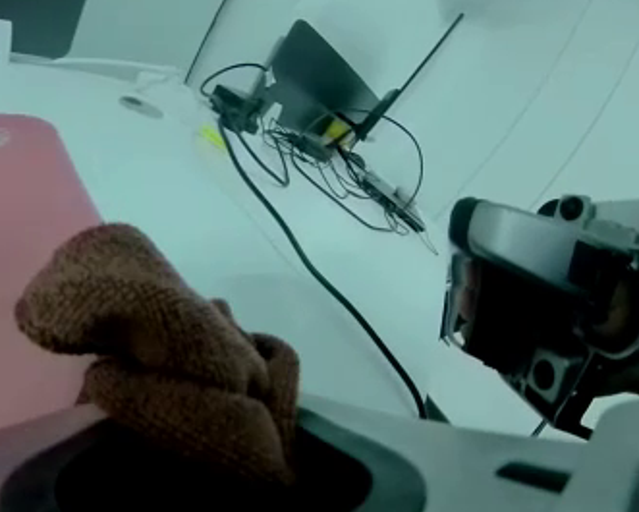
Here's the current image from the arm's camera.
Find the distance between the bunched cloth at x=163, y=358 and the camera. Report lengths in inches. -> about 2.3 inches
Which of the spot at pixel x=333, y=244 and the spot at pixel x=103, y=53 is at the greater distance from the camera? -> the spot at pixel x=103, y=53
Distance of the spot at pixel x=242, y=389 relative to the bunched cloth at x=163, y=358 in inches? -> about 0.9 inches
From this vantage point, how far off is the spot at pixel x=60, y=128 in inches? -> about 7.0 inches
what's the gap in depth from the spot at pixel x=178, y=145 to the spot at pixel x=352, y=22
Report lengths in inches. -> about 18.5 inches
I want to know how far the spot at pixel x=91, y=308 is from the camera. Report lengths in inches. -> about 2.0 inches
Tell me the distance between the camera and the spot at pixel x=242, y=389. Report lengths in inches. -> about 2.7 inches
